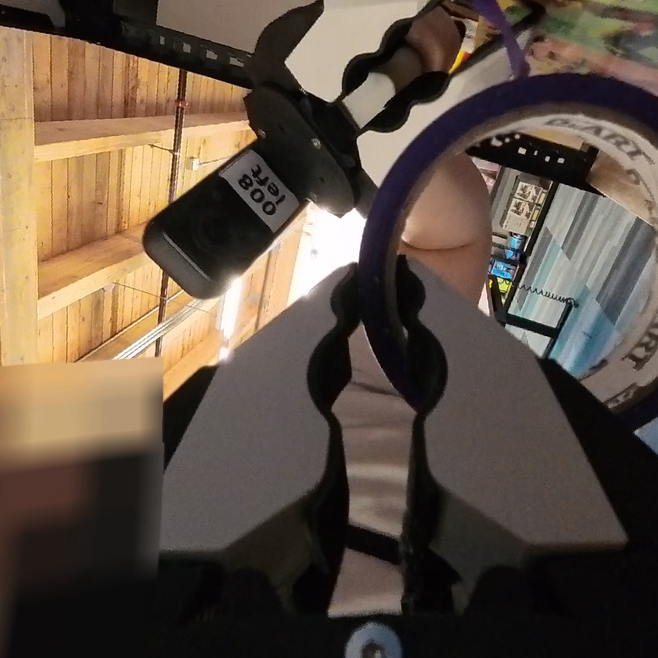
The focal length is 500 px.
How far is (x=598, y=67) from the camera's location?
7.18 inches

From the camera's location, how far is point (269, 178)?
0.871 feet

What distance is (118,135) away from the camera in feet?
9.79

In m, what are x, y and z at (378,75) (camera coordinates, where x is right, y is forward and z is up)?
(0.023, 0.217, 0.114)

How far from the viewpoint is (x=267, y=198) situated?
10.26 inches

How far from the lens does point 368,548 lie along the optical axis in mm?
333

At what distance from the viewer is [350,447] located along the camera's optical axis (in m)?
0.40

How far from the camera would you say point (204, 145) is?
4.61 m

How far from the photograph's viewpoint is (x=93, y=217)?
3564 mm

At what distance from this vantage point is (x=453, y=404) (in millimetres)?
84

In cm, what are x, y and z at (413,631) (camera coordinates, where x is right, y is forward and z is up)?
(0.9, 5.3, -3.1)

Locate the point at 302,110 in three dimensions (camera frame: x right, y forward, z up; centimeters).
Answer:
(-1.1, 22.3, 9.9)
